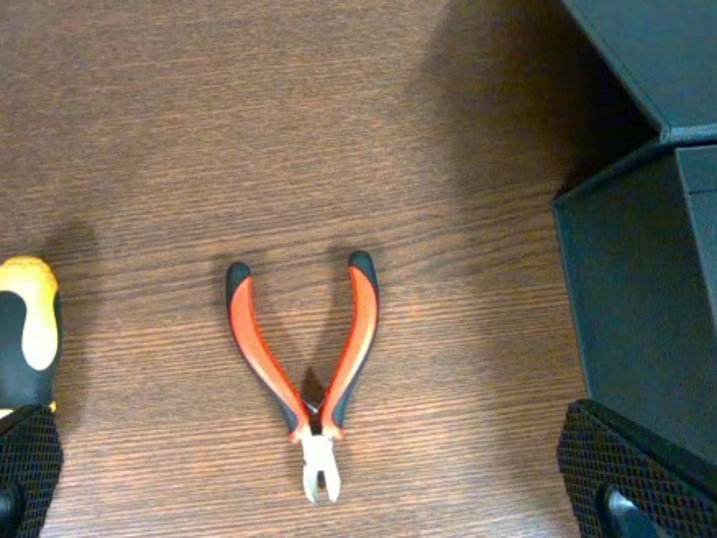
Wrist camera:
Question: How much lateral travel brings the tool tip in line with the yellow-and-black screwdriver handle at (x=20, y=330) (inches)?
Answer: left by 4.6

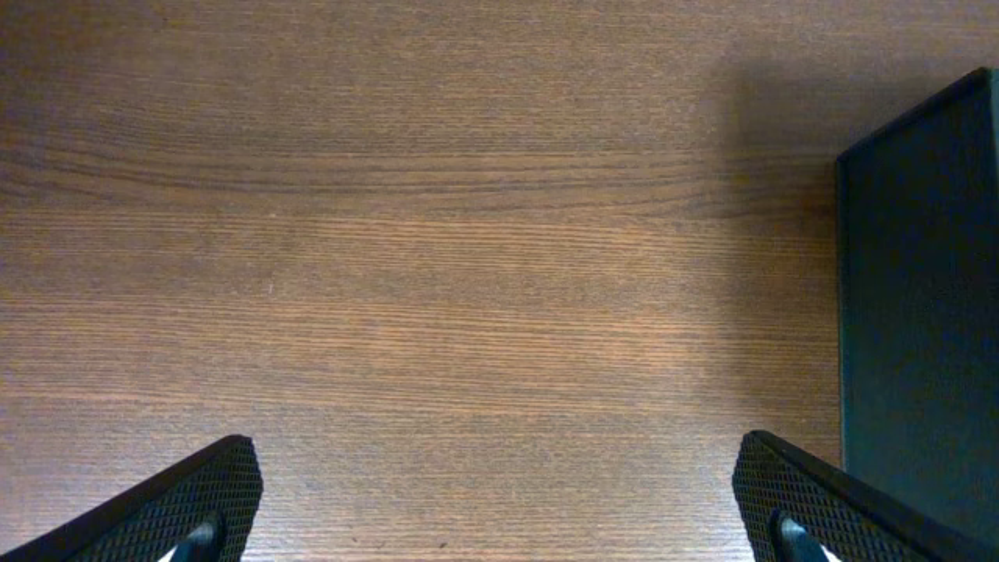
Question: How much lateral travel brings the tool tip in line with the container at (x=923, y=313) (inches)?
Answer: right by 6.7

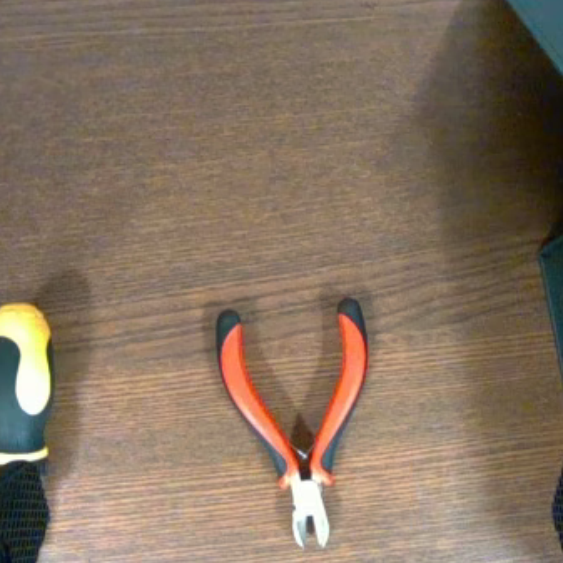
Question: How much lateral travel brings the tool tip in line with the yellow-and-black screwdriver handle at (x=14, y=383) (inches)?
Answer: left by 4.6

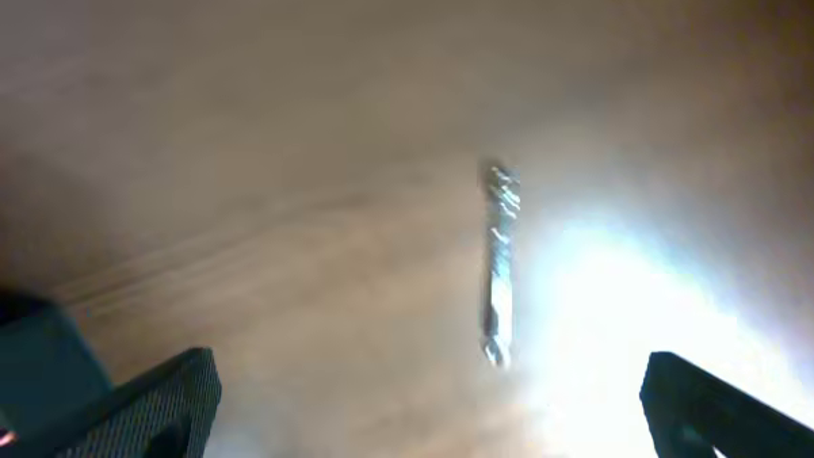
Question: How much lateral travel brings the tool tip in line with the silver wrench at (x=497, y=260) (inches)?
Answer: right by 2.2

